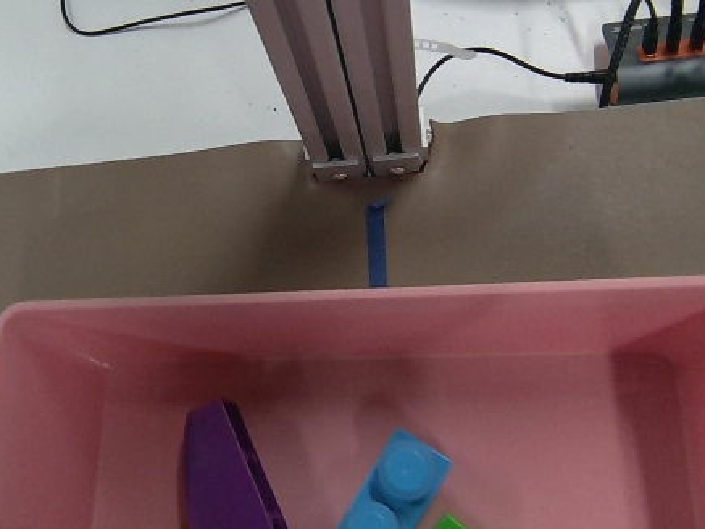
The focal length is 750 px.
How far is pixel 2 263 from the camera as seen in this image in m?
0.45

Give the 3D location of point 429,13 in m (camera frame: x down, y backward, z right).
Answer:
(-0.199, -0.587, 0.061)

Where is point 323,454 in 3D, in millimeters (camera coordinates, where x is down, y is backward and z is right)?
(98, -392, -15)

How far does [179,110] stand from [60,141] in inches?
4.08

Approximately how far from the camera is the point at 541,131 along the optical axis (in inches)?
16.92

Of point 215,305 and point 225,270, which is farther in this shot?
point 225,270

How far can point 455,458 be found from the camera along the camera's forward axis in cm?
38.4

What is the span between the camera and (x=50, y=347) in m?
0.36

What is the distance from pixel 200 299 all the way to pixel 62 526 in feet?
0.48

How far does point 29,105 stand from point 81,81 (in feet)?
0.16

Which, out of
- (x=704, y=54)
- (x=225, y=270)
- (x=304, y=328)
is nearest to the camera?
(x=304, y=328)

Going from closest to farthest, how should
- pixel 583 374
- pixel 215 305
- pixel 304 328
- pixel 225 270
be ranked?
pixel 215 305, pixel 304 328, pixel 583 374, pixel 225 270

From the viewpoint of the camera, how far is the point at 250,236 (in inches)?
17.08

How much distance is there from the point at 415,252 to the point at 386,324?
3.19 inches

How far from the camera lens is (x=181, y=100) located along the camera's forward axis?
59.4 cm

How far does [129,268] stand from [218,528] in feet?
0.54

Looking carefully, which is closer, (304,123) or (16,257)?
(304,123)

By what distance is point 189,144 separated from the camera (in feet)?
1.90

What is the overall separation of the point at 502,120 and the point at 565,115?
35 millimetres

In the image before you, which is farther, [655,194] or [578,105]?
[578,105]

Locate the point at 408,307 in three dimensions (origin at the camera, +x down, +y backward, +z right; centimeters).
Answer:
(1.8, -32.2, 2.4)

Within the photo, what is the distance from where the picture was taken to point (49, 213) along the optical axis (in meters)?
0.46

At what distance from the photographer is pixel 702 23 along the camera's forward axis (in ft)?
1.64
